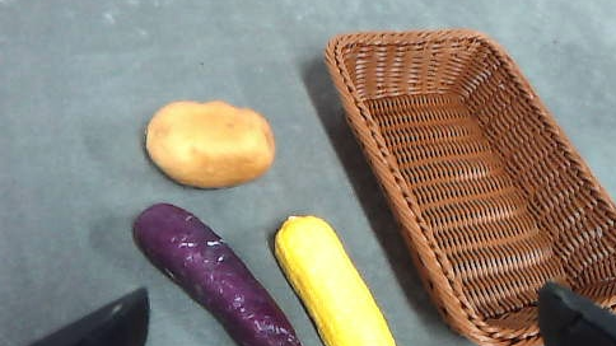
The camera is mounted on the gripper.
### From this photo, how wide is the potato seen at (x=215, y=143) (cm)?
Roughly 6 cm

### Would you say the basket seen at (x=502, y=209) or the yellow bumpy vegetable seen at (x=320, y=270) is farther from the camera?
The basket

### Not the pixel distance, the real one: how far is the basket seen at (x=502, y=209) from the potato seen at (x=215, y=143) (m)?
Roughly 0.26 m

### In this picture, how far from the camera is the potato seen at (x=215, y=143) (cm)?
Roughly 40 cm

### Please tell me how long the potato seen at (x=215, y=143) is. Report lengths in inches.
Roughly 4 in

